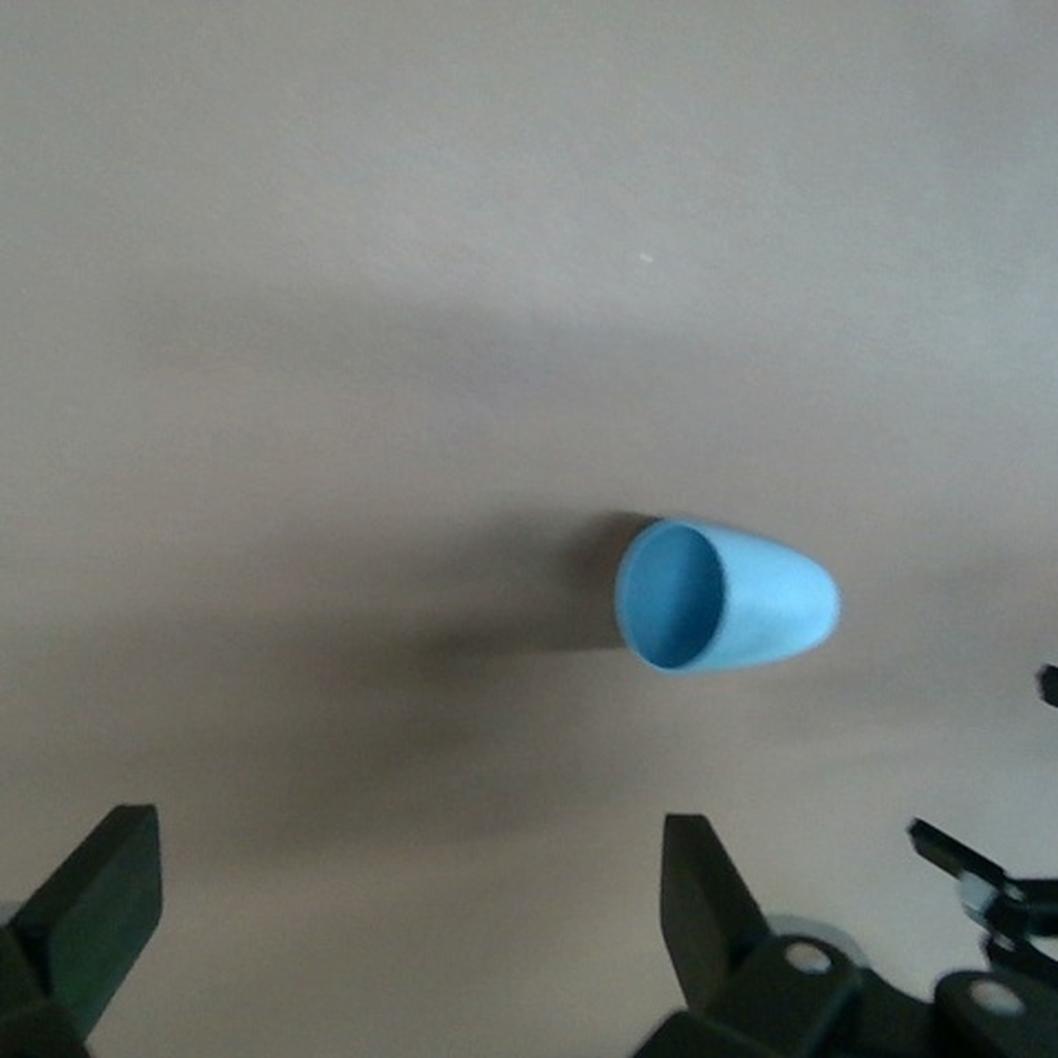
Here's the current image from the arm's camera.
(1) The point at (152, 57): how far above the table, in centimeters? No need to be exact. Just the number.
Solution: 0
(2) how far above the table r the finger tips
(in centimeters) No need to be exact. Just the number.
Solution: 23
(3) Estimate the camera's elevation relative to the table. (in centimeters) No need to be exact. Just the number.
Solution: 35
